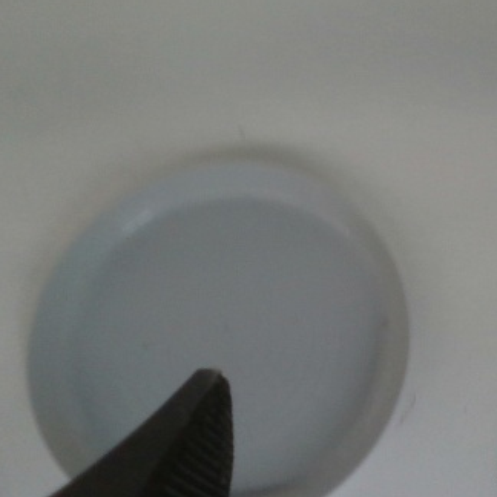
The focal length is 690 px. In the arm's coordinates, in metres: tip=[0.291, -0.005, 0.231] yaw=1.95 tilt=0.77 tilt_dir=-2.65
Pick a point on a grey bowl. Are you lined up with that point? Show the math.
Grey bowl: pixel (226, 325)
Where the gripper would land if lowered straight down: (396, 493)
Error right in the image ≈ -0.085 m
Error up in the image ≈ 0.080 m
Image right, in the arm's axes = (cos(yaw), sin(yaw)) = (cos(1.95), sin(1.95)) = (-0.370, 0.929)
Image up, in the arm's axes = (-sin(yaw), cos(yaw)) = (-0.929, -0.370)
Move = error right × image right + error up × image up = -0.085 × (-0.370, 0.929) + 0.080 × (-0.929, -0.370) = (-0.043, -0.109) m
New position = tip + move = (0.291, -0.005) + (-0.043, -0.109) = (0.248, -0.114) m
Length of the move = √((-0.043)² + (-0.109)²) = 0.117 m
Lined up (within 0.02 m)? 0.117 ≥ 0.02, so no
